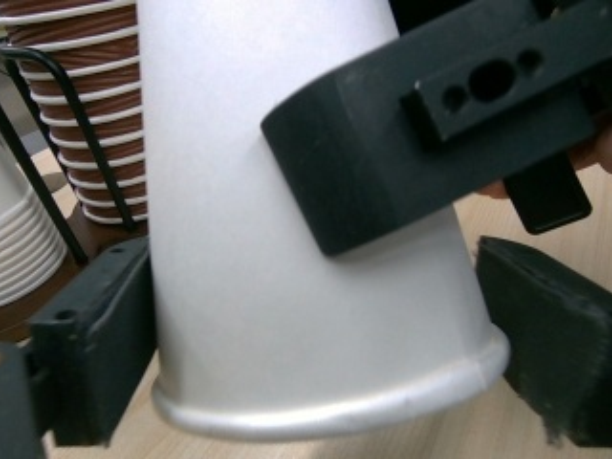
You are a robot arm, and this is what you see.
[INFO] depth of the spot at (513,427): 6 inches.
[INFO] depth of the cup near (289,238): 3 inches.
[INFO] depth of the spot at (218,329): 3 inches.
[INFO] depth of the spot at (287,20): 3 inches.
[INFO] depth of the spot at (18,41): 8 inches.
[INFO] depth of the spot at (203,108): 3 inches.
